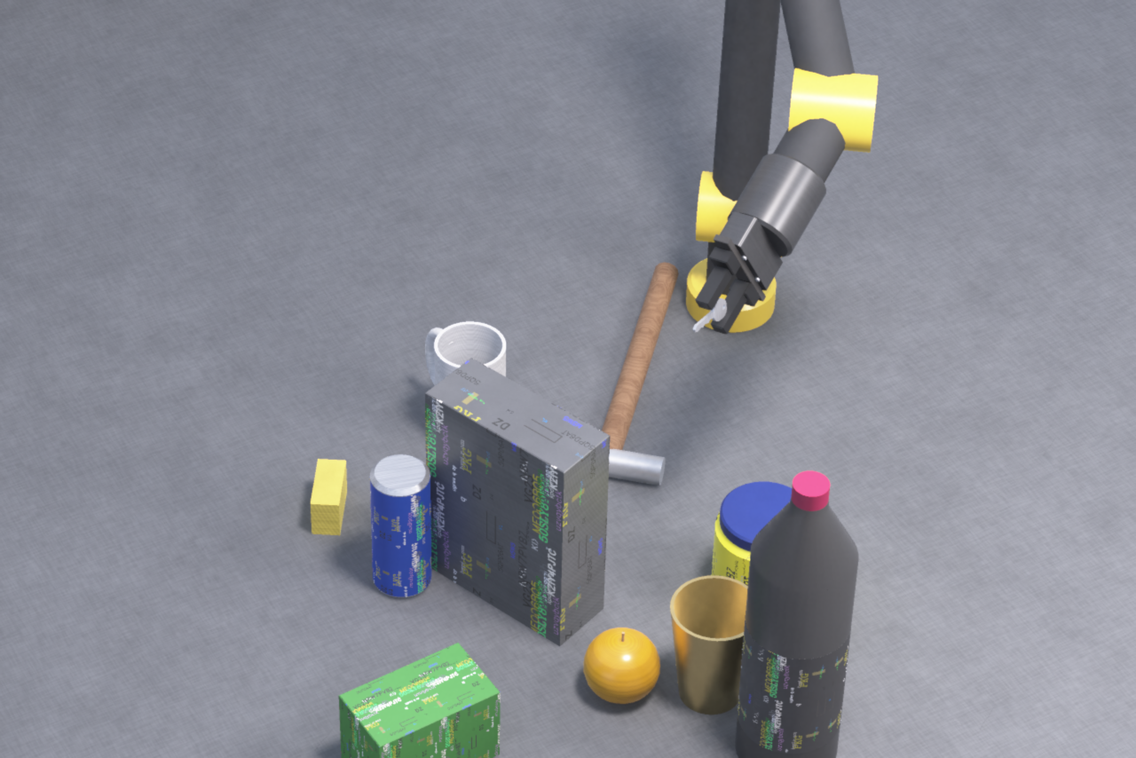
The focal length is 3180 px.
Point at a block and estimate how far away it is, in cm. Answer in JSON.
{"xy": [328, 497], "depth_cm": 290.5}
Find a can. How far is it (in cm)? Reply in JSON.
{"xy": [400, 525], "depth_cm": 279.9}
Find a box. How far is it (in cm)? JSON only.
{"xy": [517, 500], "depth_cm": 274.7}
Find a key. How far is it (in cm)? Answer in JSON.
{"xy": [714, 314], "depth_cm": 272.9}
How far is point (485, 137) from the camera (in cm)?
338.0
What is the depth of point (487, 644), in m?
2.822
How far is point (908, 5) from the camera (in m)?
3.578
